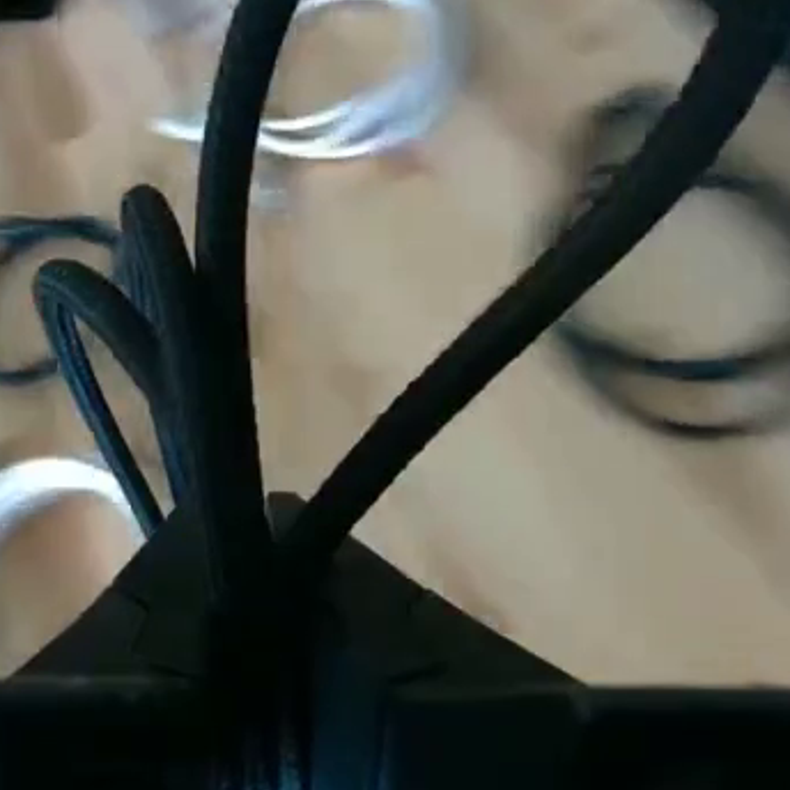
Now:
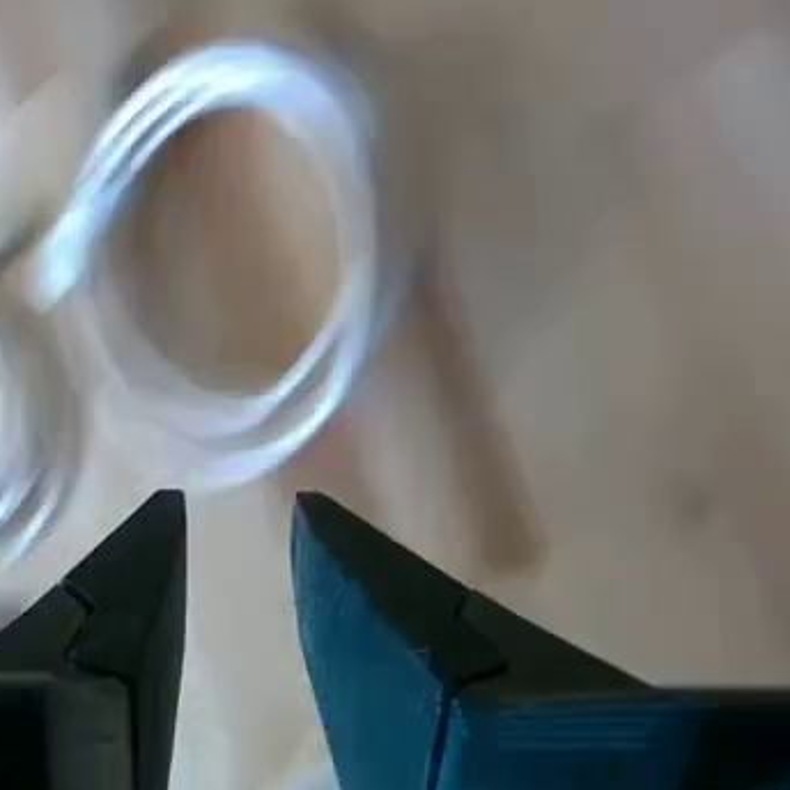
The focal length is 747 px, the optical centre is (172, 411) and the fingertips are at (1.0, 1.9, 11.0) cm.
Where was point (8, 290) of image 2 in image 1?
out of view
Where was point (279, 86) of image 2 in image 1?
[103, 487]
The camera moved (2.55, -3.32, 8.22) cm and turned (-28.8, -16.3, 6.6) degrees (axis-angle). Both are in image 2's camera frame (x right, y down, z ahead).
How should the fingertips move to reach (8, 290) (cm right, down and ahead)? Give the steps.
Match in image 1: out of view, so can't triangulate
Estimated depth ≈ 34.9 cm
Right of the camera = (x - centre x) · depth / focal length = (8 - 172) · 34.9 / 747 = -7.7 cm
Down from the camera = (y - centre y) · depth / focal length = (290 - 411) · 34.9 / 747 = -5.7 cm
Offset = (right, down, depth) - fingertips = (-7.7, -5.7, 34.9) - (1.0, 1.9, 11.0) = (-8.7, -7.6, 23.9) cm
Would closing now pinch that exact spot? no
